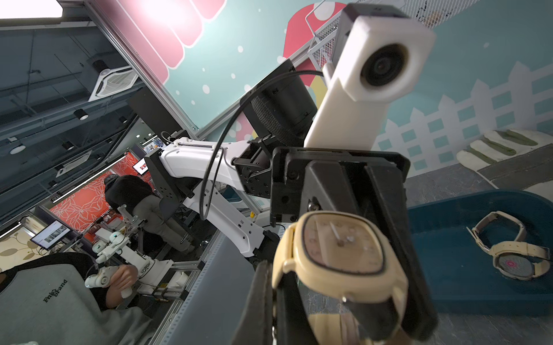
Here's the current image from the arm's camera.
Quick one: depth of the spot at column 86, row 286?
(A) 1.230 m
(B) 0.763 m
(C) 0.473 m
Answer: (B)
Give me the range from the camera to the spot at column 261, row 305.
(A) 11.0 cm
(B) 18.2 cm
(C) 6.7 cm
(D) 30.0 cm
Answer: (C)
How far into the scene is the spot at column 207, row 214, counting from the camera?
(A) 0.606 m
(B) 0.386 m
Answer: (B)
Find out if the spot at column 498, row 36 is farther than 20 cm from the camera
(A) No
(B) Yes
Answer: (B)
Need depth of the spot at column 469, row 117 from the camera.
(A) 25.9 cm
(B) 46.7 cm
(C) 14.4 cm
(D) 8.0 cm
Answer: (B)
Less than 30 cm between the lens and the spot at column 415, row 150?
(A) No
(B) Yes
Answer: (A)
